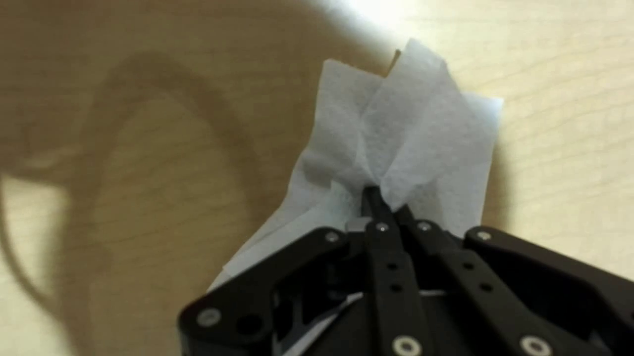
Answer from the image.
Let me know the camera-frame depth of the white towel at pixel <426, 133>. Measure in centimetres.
16.2 centimetres
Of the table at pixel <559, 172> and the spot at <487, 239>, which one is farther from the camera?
The table at pixel <559, 172>
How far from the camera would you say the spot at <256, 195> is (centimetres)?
16.9 centimetres
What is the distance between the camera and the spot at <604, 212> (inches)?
7.4 inches
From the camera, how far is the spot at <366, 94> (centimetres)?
16.2 centimetres
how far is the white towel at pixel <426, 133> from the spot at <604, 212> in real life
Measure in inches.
4.3 inches
